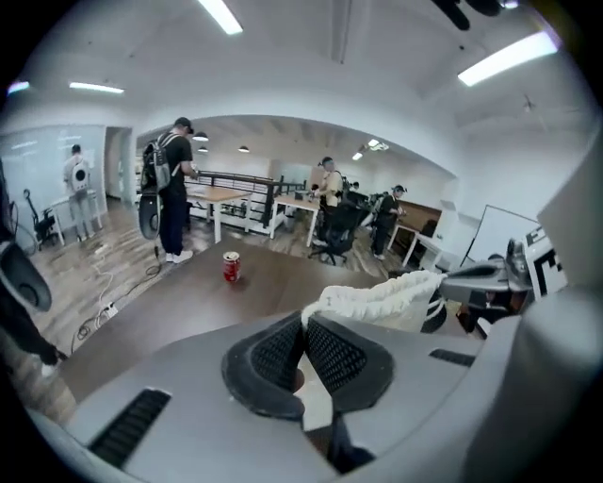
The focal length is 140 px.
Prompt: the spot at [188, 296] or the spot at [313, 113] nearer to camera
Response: I'd say the spot at [188, 296].

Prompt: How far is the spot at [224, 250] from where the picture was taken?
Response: About 583 mm.

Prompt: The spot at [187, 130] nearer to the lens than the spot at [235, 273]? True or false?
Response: False

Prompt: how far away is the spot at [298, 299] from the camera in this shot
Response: About 433 mm from the camera.

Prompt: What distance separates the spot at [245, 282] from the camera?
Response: Roughly 446 mm from the viewpoint.

